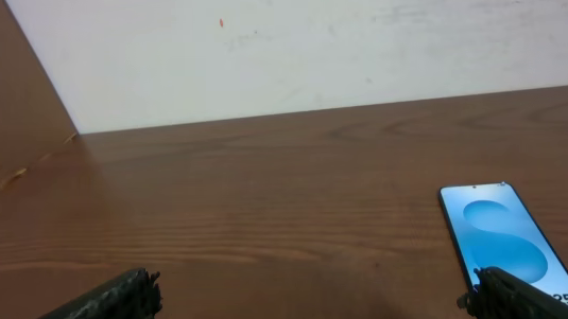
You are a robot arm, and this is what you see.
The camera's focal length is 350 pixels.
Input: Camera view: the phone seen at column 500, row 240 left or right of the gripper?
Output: right
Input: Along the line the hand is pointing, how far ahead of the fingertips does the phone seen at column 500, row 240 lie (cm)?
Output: 16.9 centimeters
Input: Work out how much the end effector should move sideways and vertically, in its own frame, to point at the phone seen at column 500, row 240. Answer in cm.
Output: right 16.6 centimeters and down 11.7 centimeters
